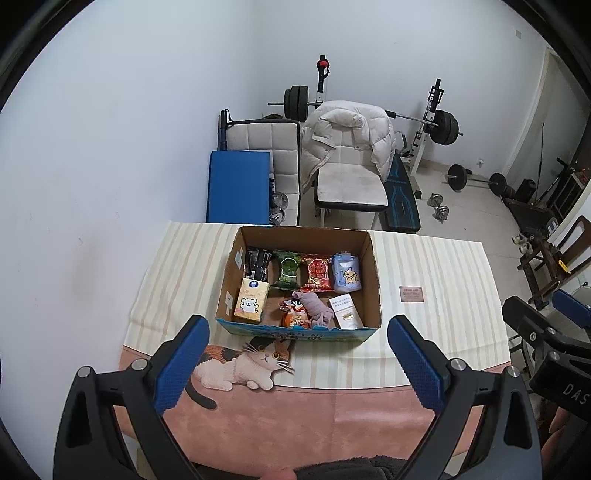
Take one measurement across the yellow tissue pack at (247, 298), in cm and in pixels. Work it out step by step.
Actual size ≈ 6.6 cm
Edges: (238, 296), (265, 303)
Size in the image = √((265 - 238)² + (303 - 296)²) = 28 px
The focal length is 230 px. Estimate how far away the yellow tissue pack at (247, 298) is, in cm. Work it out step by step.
Distance from the camera = focal length · actual size / size in the image = 230 · 6.6 / 28 = 54.2 cm
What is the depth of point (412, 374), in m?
0.08
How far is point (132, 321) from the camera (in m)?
0.51
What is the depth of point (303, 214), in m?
1.67
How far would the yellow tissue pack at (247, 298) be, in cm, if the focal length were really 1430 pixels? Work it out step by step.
Distance from the camera = focal length · actual size / size in the image = 1430 · 6.6 / 28 = 337.1 cm
